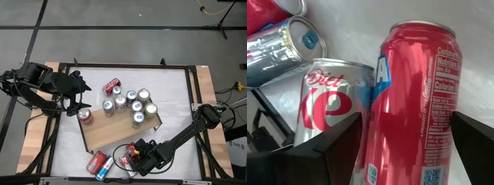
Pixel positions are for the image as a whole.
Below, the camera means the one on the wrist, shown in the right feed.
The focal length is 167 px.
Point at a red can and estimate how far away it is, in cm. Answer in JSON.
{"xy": [416, 102], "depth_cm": 9.5}
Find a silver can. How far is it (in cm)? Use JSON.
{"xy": [333, 102], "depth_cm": 12.0}
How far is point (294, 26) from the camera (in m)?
0.16
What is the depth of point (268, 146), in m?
0.18
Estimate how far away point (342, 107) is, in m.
0.12
